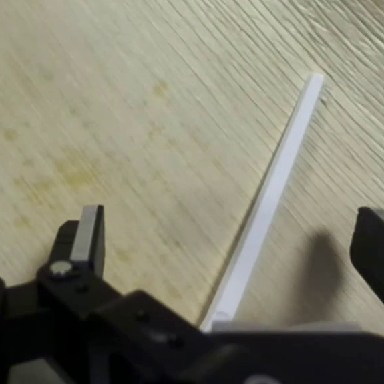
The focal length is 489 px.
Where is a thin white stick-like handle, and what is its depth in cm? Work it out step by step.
Position in the image: (273, 193)
Edges: (217, 321), (323, 76)
Span in the image = √((323 - 217)² + (321 - 76)²) = 267 px
True span ≈ 9.9 cm
Depth = focal length × true span / span in the image = 489 × 9.9 / 267 = 18.1 cm
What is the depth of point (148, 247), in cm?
18.6
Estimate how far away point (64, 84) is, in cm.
18.1
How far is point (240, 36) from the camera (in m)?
0.178
